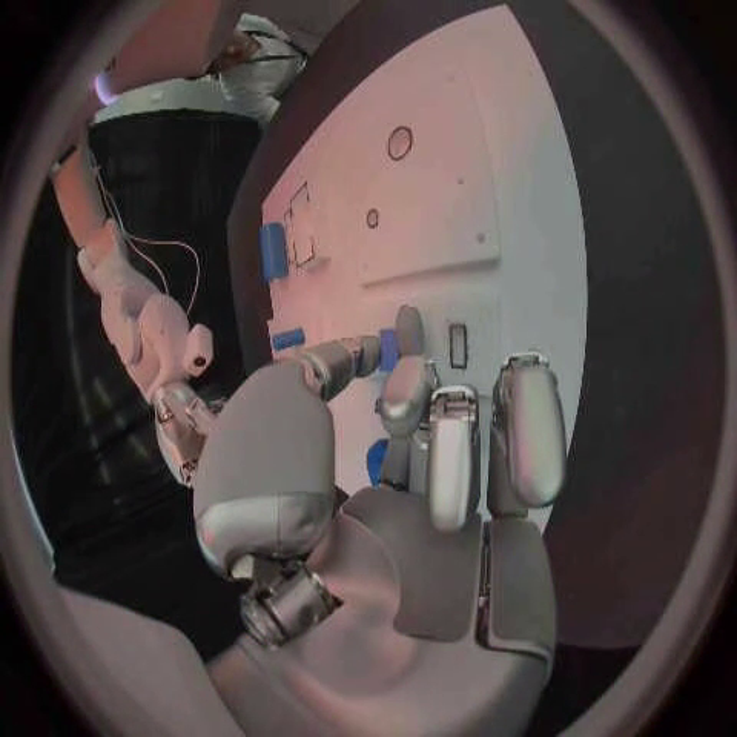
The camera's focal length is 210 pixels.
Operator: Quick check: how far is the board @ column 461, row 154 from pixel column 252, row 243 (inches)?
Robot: Straight line: 16.4 in.
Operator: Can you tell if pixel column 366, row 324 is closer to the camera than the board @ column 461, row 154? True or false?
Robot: false
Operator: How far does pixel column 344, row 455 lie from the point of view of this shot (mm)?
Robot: Pixel column 344, row 455 sits about 265 mm away.
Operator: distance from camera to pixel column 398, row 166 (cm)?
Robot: About 12.1 cm from the camera.
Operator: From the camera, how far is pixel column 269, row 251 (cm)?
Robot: 24.0 cm from the camera.
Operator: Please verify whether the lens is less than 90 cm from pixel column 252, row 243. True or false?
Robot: true
